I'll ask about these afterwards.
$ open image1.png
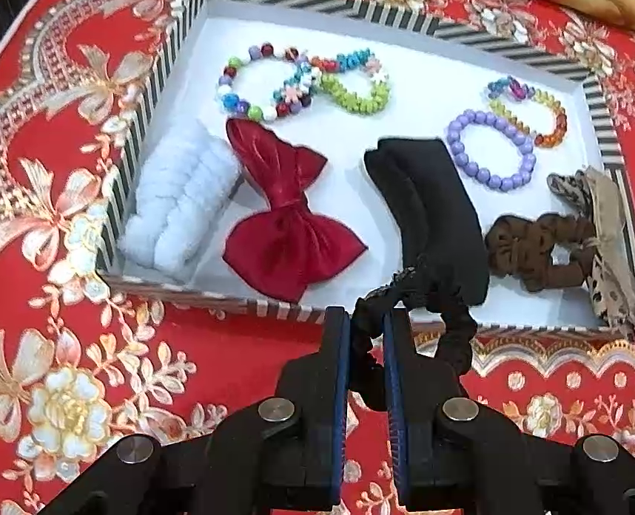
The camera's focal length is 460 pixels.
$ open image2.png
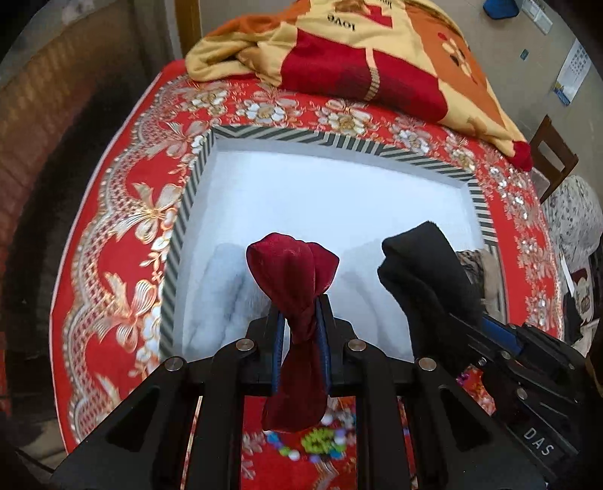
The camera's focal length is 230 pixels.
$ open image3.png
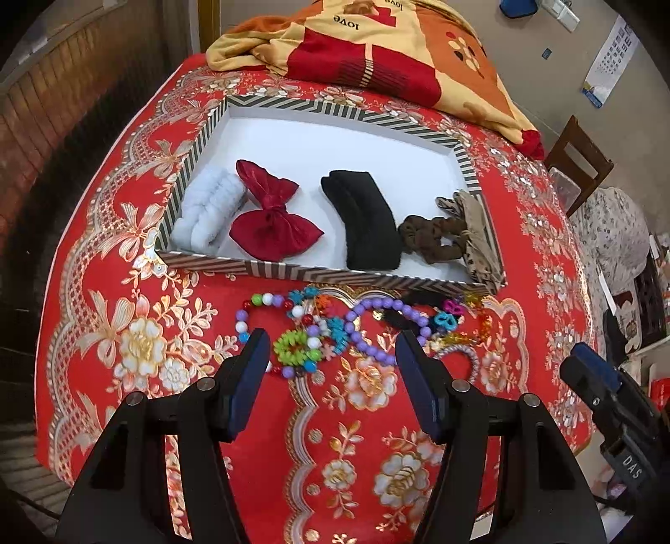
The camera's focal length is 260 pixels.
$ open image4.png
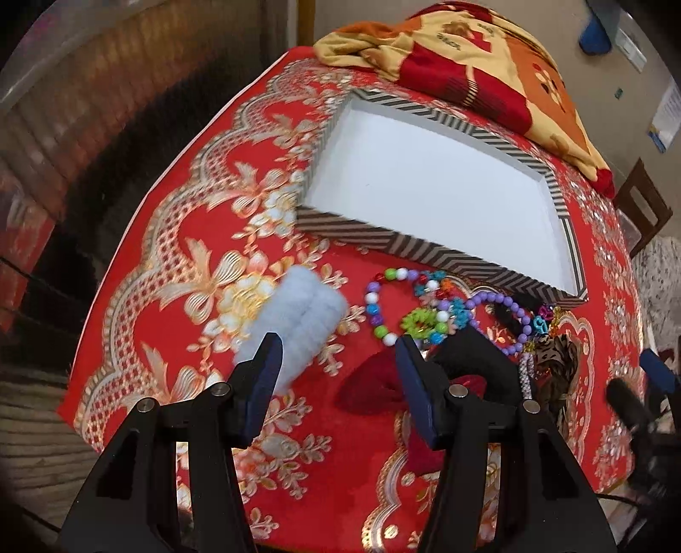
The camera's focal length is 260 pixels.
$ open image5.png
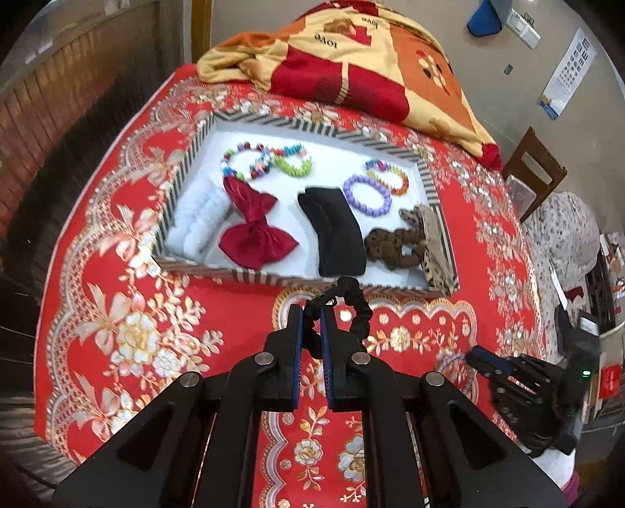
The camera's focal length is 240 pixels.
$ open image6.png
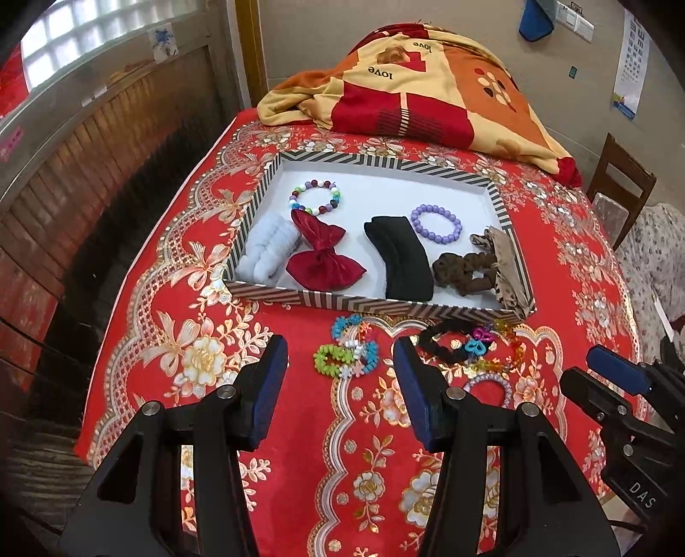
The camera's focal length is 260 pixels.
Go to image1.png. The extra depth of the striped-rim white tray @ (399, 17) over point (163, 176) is 83 millimeters.
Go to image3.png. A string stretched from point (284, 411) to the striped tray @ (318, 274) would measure 113 millimeters.
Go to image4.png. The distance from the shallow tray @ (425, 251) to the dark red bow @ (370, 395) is 119 millimeters.
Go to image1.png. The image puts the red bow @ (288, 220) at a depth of 242 millimeters.
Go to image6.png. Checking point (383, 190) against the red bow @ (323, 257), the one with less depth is the red bow @ (323, 257).
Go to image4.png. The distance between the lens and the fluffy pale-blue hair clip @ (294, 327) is 161 millimeters.
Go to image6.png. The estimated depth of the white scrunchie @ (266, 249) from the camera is 257 millimeters.
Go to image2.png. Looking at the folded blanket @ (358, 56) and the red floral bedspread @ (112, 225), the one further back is the folded blanket.
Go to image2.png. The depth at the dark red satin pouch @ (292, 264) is 115 millimeters.
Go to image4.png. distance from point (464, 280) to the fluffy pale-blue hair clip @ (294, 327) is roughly 162 millimeters
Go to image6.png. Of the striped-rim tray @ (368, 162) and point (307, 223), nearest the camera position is point (307, 223).
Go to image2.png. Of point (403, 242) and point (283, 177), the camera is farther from point (283, 177).
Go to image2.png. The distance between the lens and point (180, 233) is 167 millimeters.
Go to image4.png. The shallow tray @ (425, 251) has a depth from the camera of 202 millimeters.
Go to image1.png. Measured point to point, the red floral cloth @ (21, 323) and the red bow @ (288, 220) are 169 millimeters apart.
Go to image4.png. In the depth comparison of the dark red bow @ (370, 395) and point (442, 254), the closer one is the dark red bow @ (370, 395).
